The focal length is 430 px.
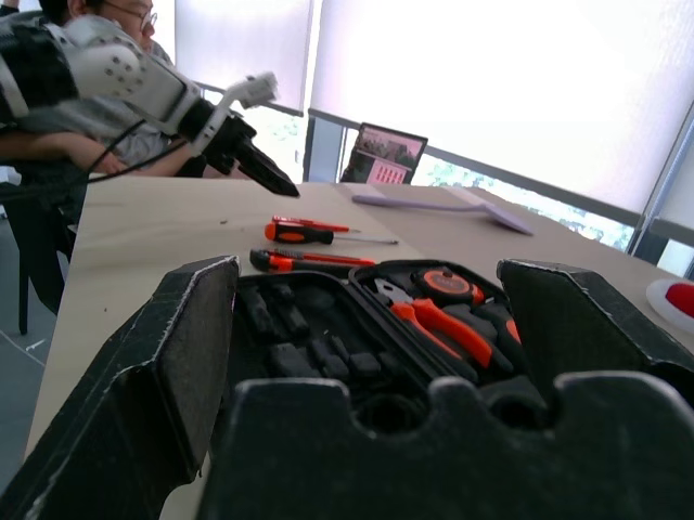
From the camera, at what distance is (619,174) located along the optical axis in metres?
0.85

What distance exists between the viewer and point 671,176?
79.6cm

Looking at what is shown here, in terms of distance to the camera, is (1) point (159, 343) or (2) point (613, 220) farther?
(2) point (613, 220)

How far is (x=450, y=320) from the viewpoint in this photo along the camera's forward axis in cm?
35.8

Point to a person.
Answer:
(127, 22)

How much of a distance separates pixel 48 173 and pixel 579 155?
3.918ft

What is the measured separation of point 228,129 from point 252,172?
0.167ft

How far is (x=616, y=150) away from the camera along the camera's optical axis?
2.790ft

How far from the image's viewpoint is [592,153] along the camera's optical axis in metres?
0.88

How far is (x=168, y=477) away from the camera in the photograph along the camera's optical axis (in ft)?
0.21

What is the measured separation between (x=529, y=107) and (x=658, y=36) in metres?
0.25

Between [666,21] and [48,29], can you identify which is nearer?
[48,29]

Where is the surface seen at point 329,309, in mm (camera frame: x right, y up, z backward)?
(-12, -45, -363)

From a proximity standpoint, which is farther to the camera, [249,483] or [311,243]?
[311,243]

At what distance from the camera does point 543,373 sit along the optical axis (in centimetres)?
8.4

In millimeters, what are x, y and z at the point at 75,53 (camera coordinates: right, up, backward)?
(-210, 158, -334)

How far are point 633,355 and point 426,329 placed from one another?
1.002 ft

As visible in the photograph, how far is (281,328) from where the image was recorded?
0.33 m
